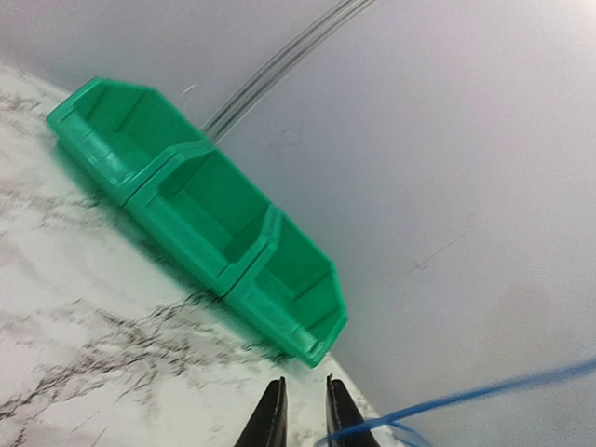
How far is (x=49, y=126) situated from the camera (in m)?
0.21

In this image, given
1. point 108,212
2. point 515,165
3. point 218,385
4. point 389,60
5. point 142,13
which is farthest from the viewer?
point 389,60

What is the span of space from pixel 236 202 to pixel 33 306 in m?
0.30

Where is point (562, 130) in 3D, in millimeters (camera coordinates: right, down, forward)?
(414, -158, 367)

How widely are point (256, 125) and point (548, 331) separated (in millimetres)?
622

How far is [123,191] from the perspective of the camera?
238 mm

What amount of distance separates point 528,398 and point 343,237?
400mm

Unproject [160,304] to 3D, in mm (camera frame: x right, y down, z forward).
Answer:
(-118, 62, 235)

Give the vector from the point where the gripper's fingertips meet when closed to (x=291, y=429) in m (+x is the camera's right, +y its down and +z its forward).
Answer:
(-0.012, 0.122, 0.145)

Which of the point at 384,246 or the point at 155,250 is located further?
the point at 384,246

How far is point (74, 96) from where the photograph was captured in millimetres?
223

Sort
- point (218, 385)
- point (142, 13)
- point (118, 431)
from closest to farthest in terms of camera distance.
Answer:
point (118, 431) < point (218, 385) < point (142, 13)

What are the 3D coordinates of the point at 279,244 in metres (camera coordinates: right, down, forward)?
(-0.033, 0.020, 0.436)

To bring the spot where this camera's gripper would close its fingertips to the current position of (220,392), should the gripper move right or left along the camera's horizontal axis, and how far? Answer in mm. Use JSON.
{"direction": "left", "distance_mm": 66}

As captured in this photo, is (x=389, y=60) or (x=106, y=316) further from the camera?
(x=389, y=60)

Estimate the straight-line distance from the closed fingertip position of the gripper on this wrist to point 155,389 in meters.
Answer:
0.14

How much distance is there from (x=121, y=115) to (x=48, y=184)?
160 millimetres

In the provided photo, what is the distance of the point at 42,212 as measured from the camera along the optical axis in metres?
0.18

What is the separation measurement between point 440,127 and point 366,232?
0.21 m

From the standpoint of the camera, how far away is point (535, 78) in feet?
1.28

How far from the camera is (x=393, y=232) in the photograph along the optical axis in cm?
46.4

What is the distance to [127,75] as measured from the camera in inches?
15.55

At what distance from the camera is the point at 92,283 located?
7.48 inches

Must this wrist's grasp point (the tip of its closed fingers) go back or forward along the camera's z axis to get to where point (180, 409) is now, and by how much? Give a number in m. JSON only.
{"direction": "forward", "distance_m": 0.082}

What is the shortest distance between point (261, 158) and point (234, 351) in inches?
15.23

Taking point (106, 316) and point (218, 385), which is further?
point (218, 385)

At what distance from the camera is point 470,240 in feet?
1.37
